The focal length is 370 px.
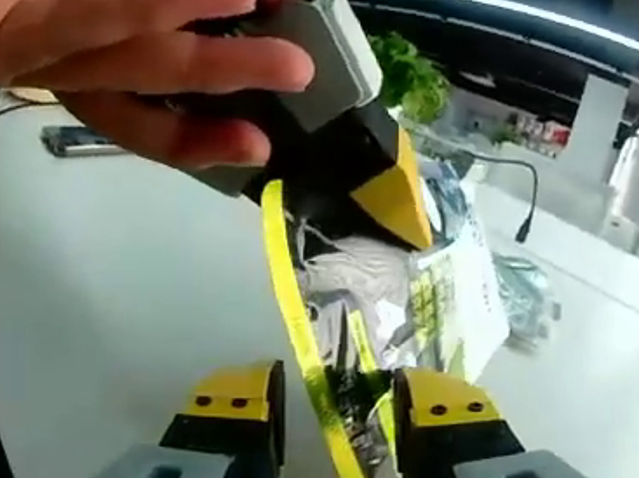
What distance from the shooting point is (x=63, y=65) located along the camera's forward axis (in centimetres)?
6.3

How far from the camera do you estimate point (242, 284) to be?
22.3cm

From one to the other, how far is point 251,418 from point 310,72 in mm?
83

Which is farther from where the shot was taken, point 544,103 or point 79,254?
point 544,103

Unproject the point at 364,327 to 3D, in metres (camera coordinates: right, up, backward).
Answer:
(0.015, -0.030, -0.119)

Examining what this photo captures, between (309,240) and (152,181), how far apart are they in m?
0.249

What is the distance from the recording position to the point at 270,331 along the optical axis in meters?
0.191

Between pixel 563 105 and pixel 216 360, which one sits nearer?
pixel 216 360

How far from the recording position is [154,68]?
0.224 ft

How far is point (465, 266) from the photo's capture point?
0.172 meters

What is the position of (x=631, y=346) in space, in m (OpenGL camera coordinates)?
(0.305, -0.124, -0.261)

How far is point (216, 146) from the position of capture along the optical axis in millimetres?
94

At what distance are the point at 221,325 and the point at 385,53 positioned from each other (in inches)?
32.74

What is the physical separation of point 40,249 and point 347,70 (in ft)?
0.653

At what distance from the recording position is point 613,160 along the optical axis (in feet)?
13.384

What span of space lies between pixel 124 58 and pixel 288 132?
52mm

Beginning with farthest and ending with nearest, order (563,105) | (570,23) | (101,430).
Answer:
(563,105) → (570,23) → (101,430)

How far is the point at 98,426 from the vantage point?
0.105 metres

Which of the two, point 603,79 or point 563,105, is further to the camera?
point 563,105

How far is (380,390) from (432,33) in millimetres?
5855

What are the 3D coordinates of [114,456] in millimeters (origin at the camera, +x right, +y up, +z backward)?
(-72, -78, -97)

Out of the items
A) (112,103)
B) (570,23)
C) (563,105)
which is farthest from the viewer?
(563,105)

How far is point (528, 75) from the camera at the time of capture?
4.347 m
